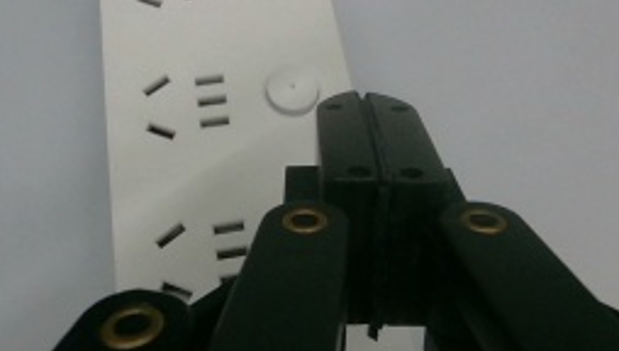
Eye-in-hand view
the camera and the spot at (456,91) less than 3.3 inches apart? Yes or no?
No

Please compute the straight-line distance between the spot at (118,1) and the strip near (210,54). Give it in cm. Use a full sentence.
Between the spot at (118,1) and the strip near (210,54), the distance is 3.3 centimetres.

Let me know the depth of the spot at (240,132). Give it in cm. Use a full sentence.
From the lens, the spot at (240,132) is about 14.2 centimetres away.

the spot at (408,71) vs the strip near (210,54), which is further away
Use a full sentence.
Of the spot at (408,71) and the strip near (210,54), the more distant from the viewpoint is the spot at (408,71).

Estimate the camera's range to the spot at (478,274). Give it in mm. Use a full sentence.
The range from the camera to the spot at (478,274) is 67 millimetres.

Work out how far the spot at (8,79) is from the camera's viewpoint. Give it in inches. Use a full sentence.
Measured from the camera, the spot at (8,79) is 7.0 inches away.

